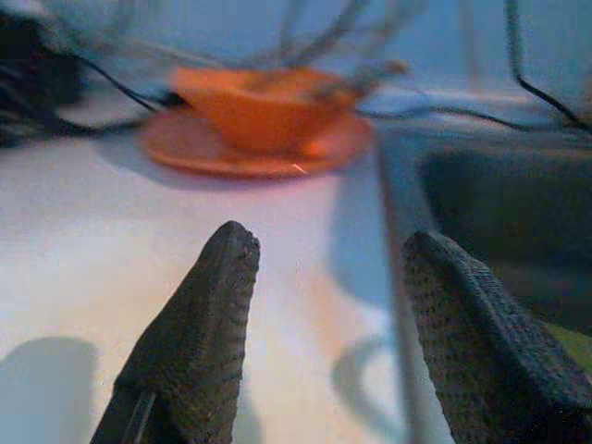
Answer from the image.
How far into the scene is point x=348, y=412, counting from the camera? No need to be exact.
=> 12 cm.
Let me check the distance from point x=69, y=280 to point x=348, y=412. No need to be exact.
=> 14 cm.
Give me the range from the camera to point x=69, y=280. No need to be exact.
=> 18 cm.
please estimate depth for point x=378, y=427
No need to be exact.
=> 12 cm.
